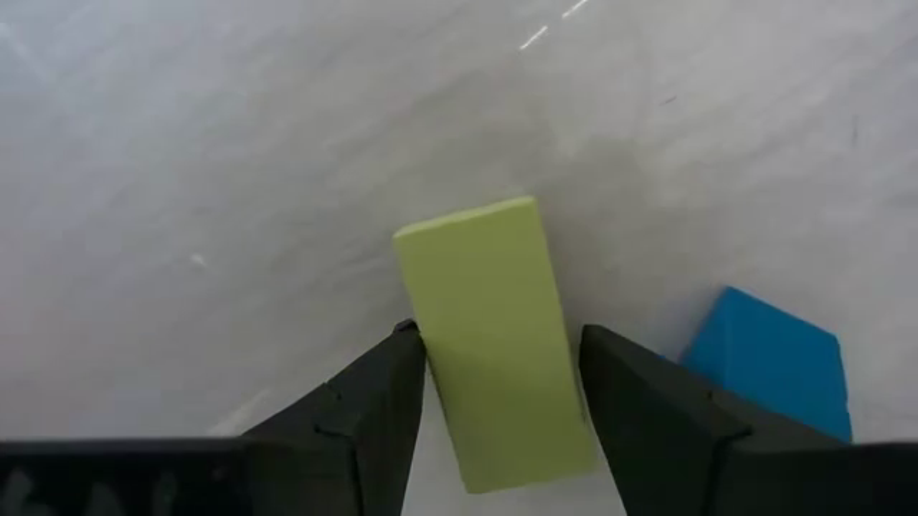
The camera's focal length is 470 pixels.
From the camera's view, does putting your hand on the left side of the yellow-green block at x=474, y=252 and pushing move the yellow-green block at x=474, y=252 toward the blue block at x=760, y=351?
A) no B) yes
B) yes

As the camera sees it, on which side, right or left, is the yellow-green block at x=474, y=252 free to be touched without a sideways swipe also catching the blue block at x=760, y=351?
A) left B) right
A) left

